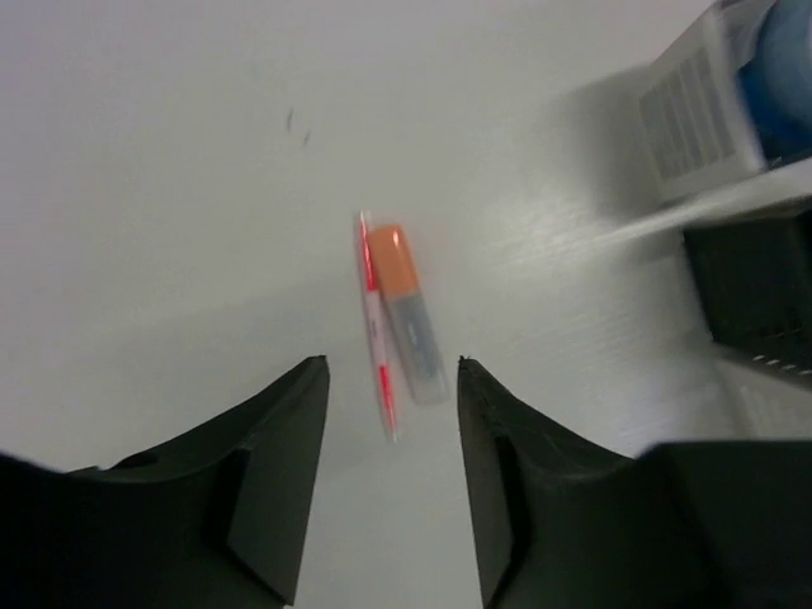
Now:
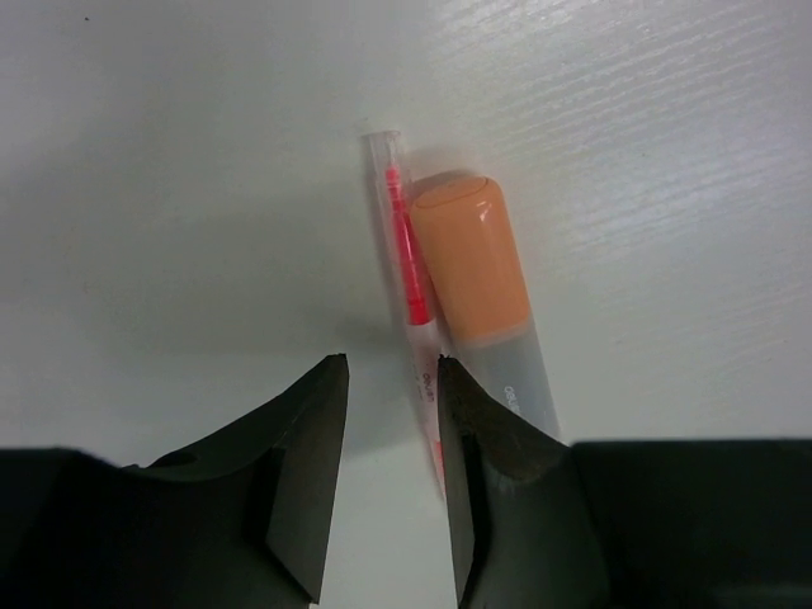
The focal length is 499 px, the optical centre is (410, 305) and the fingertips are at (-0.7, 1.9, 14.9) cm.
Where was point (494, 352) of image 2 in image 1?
[400, 303]
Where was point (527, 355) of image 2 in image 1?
[418, 307]
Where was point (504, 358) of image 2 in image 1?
[406, 307]
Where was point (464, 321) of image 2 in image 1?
[386, 285]
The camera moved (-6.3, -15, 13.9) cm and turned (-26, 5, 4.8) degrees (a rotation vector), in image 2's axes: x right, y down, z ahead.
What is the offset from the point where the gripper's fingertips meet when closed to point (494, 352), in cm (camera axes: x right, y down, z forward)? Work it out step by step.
Match in image 1: (400, 303)
Lens distortion: small
Corrected for the turn = (400, 303) rotated by (26, -5, -4.8) degrees = (341, 62)
Shift in y = 62 - 352 = -290 px
Pixels from centre = 62 - 305 = -243 px
Depth = (focal length * move down - pixels from centre * move ahead) / shift = (499 * (-15) - (-243) * 13.9) / (-290) = (-7485 - (-3377.7)) / (-290) = -4107.3 / (-290) = 14.2 cm
Right of the camera = (x - centre x) * depth / focal length = (494 - 410) * 14.2 / 499 = 2.4 cm
Down from the camera = (y - centre y) * depth / focal length = (352 - 305) * 14.2 / 499 = 1.3 cm
Offset = (right, down, depth) - fingertips = (2.4, 1.3, 14.2) - (-0.7, 1.9, 14.9) = (3.1, -0.6, -0.7) cm
Is that point where the fingertips would close? maybe
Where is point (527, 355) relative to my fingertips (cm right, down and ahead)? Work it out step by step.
Match in image 1: (418, 307)
Lens distortion: small
Corrected for the turn = (418, 307) rotated by (26, -5, -4.8) degrees = (362, 65)
Shift in y = 65 - 355 = -290 px
Pixels from centre = 65 - 305 = -240 px
Depth = (focal length * move down - pixels from centre * move ahead) / shift = (499 * (-15) - (-240) * 13.9) / (-290) = (-7485 - (-3336)) / (-290) = -4149 / (-290) = 14.3 cm
Right of the camera = (x - centre x) * depth / focal length = (527 - 410) * 14.3 / 499 = 3.4 cm
Down from the camera = (y - centre y) * depth / focal length = (355 - 305) * 14.3 / 499 = 1.4 cm
Offset = (right, down, depth) - fingertips = (3.4, 1.4, 14.3) - (-0.7, 1.9, 14.9) = (4.1, -0.5, -0.6) cm
Is that point where the fingertips would close? maybe
